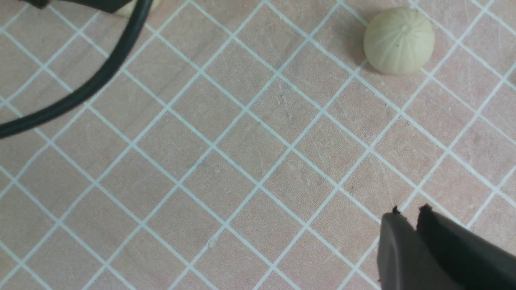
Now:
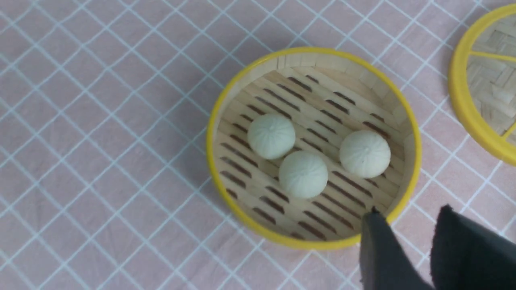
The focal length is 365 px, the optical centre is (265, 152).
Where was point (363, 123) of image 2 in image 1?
out of view
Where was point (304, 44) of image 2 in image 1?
out of view
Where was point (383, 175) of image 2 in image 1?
out of view
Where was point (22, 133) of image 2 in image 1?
out of view
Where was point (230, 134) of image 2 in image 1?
out of view
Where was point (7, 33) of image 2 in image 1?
out of view
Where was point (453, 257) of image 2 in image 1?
on the gripper
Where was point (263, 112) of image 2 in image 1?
out of view
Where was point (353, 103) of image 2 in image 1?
out of view
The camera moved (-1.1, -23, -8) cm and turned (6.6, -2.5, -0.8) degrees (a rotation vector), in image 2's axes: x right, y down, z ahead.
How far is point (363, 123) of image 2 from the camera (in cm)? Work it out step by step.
Same point in image 1: out of view, so can't triangulate
Estimated depth: about 42.0 cm
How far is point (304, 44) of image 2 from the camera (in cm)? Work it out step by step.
Same point in image 1: out of view, so can't triangulate
Estimated depth: about 47.3 cm
